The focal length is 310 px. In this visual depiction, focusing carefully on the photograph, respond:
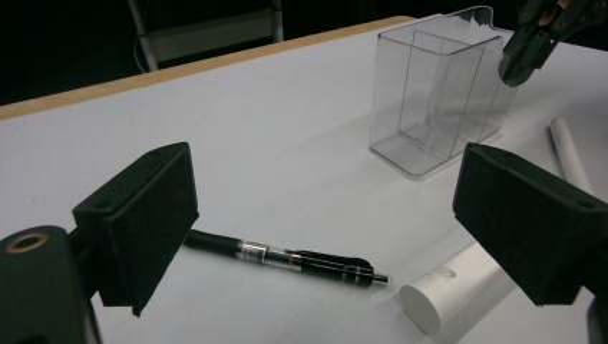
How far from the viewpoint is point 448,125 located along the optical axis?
23.5 centimetres

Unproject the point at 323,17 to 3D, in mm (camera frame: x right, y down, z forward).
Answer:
(161, -1286, 2580)

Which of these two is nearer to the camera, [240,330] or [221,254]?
[240,330]

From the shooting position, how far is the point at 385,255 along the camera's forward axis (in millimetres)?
205

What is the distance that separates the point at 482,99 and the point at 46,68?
2.021 metres

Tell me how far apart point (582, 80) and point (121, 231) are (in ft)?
1.735

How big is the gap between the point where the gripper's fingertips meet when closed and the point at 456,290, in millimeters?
104

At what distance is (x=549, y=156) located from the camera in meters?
0.279

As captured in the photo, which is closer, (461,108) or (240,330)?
(240,330)

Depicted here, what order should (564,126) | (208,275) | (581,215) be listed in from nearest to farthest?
(581,215) < (208,275) < (564,126)

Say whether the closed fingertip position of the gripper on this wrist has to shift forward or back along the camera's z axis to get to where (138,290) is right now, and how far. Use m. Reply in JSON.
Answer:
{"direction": "back", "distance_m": 0.042}

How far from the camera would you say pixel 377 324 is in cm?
17.1

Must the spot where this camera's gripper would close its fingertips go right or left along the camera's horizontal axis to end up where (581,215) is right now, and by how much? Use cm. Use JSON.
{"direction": "right", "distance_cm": 4.4}

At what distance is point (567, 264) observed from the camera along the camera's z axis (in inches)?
2.51

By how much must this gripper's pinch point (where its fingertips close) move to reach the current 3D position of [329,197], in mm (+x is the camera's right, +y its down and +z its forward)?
(10, 18, 137)

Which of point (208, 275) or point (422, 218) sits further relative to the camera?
point (422, 218)

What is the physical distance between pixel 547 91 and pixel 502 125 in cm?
11.8

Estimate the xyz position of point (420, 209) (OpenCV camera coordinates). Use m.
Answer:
(0.089, 0.029, 0.236)

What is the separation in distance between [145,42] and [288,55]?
1.385 meters

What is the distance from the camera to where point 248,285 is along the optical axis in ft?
0.627

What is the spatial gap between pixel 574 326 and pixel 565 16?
21.2cm

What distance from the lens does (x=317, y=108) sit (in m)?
0.358

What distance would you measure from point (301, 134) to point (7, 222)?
0.820 feet

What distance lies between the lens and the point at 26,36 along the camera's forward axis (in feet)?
4.844

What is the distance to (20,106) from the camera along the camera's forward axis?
1.383ft

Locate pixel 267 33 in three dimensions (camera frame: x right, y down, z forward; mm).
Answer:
(-224, -853, 1908)

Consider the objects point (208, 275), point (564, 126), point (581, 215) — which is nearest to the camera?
point (581, 215)
